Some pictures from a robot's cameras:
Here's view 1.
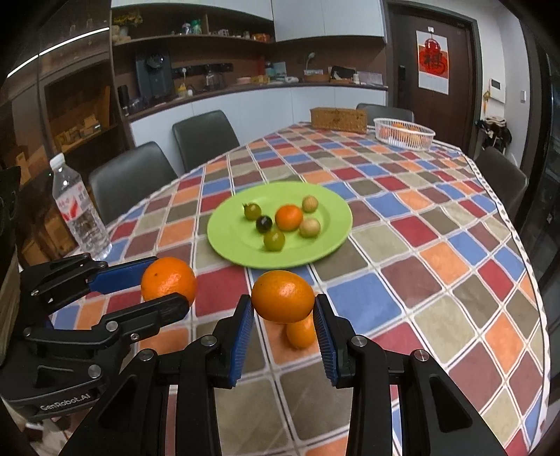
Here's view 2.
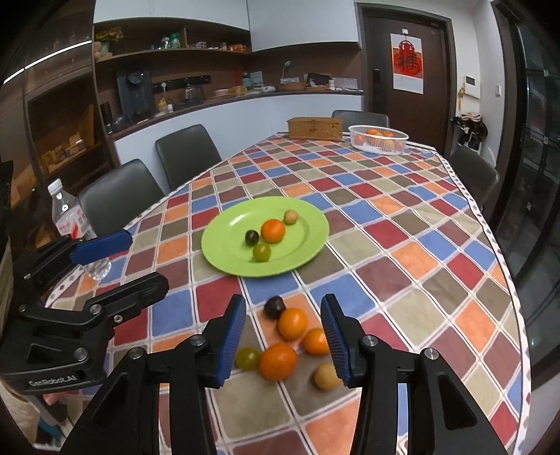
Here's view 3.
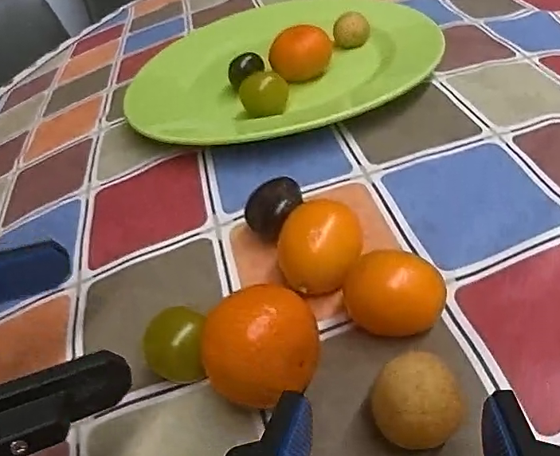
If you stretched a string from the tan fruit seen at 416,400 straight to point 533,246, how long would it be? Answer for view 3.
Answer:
9.6 centimetres
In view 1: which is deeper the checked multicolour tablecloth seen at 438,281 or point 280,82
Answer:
point 280,82
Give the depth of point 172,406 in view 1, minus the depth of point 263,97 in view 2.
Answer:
-154.9 centimetres
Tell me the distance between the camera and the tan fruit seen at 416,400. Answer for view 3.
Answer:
12.5 centimetres
